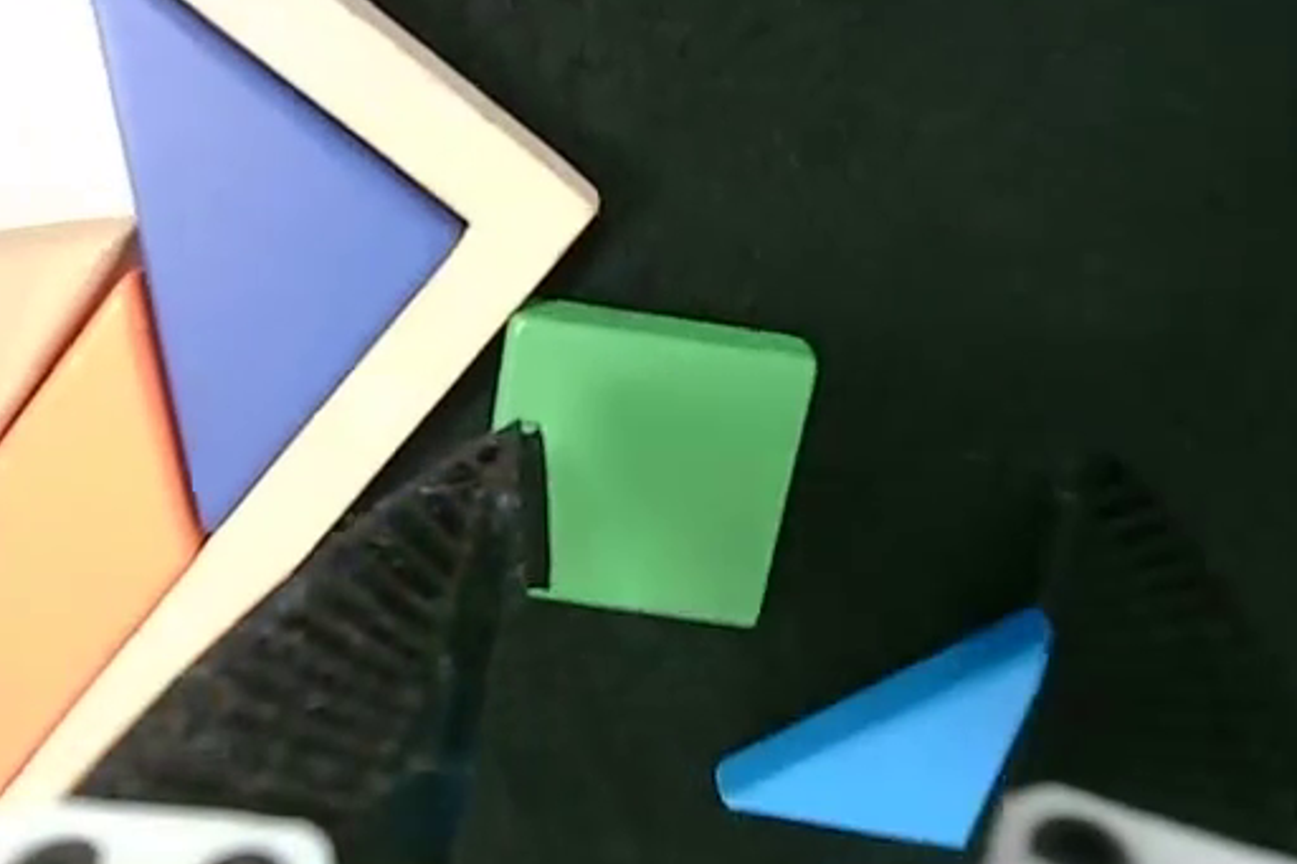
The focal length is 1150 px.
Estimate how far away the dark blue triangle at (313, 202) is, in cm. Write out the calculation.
Real size ≈ 3.1 cm
Opposite edges: (139, 236), (415, 183)
Size in the image = √((415 - 139)² + (236 - 183)²) = 281 px
Distance from the camera = focal length × real size / size in the image = 1150 × 3.1 / 281 = 12.7 cm
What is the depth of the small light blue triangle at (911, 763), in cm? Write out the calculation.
Real size ≈ 2.6 cm
Opposite edges: (872, 685), (955, 851)
Size in the image = √((955 - 872)² + (851 - 685)²) = 186 px
Distance from the camera = focal length × real size / size in the image = 1150 × 2.6 / 186 = 16.1 cm
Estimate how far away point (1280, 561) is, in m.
0.153
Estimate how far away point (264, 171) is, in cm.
12.4
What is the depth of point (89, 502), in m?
0.138
